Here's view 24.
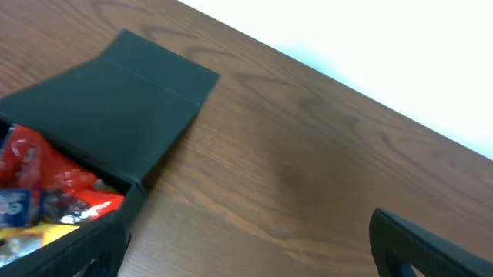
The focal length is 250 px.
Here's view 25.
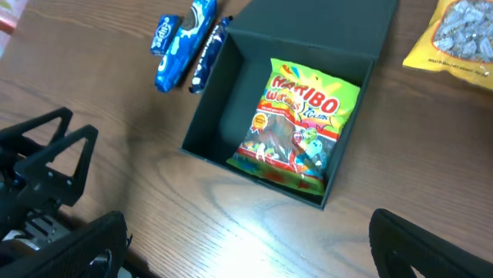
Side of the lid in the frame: right.
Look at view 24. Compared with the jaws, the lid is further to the left in the image.
